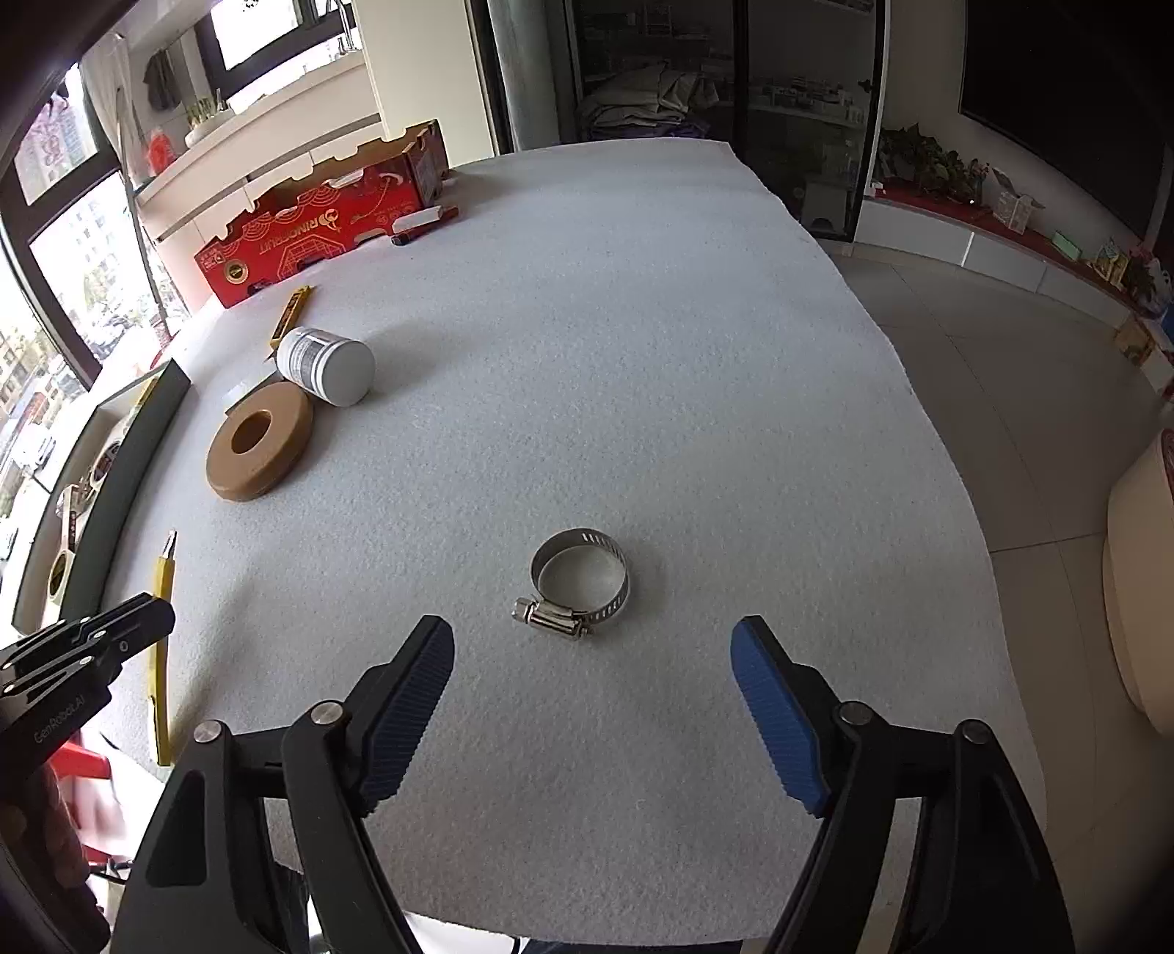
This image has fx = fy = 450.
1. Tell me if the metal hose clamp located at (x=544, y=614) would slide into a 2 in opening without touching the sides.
yes
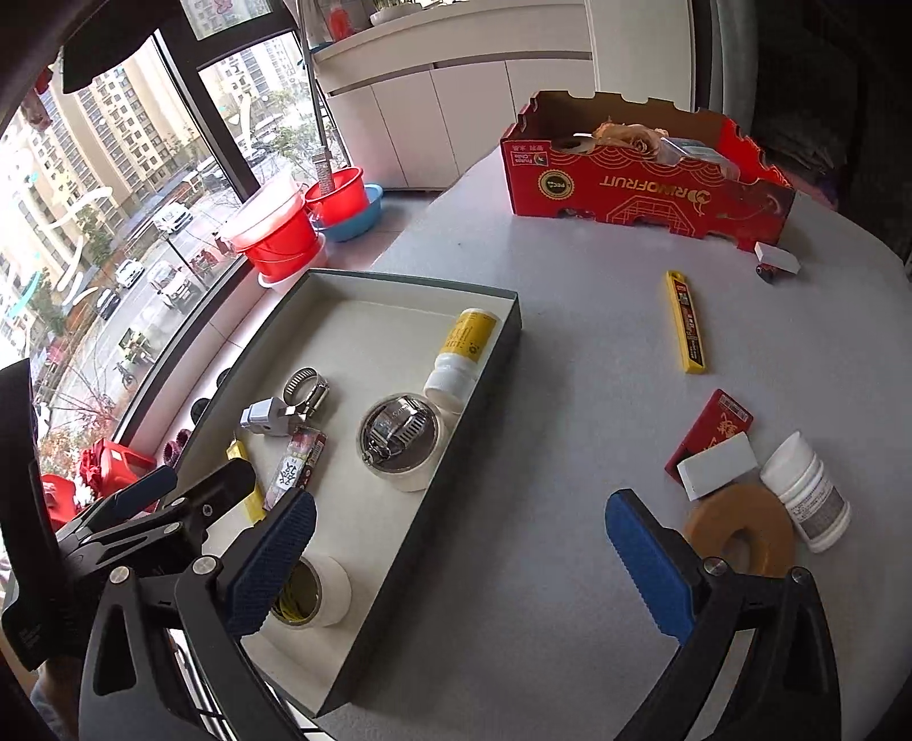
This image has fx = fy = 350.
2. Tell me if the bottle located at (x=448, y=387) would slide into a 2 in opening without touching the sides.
yes
